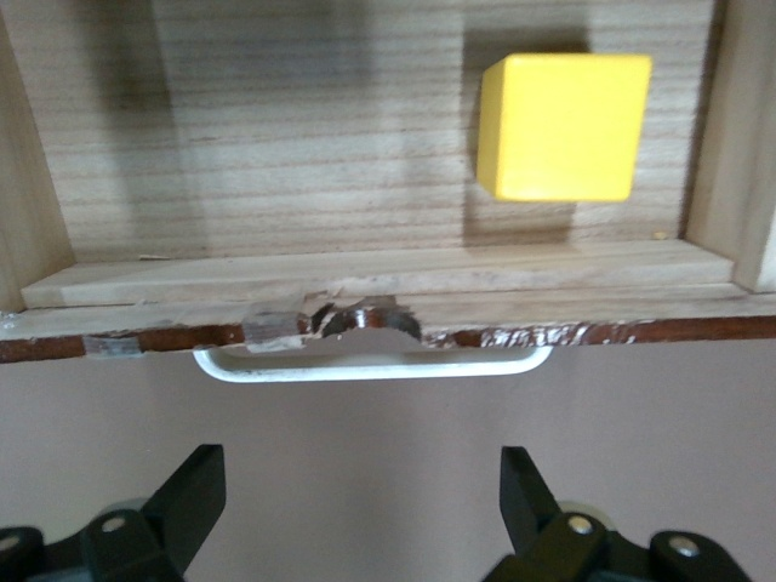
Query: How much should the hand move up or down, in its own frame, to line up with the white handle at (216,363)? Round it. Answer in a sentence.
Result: In the gripper's frame, the vertical correction needed to align with the white handle at (216,363) is 3 cm up.
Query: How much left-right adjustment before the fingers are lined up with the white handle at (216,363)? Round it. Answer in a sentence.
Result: The lateral shift required before the jaws line up with the white handle at (216,363) is 7 cm left.
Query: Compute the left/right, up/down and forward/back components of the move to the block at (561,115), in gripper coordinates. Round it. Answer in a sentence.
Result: Using the gripper's own axes, the move from the fingertips to the block at (561,115) is 7 cm right, 12 cm up and 1 cm forward.
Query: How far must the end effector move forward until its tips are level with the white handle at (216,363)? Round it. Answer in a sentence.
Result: Projected onto the approach axis, the distance from the fingertips to the white handle at (216,363) comes to 5 cm.
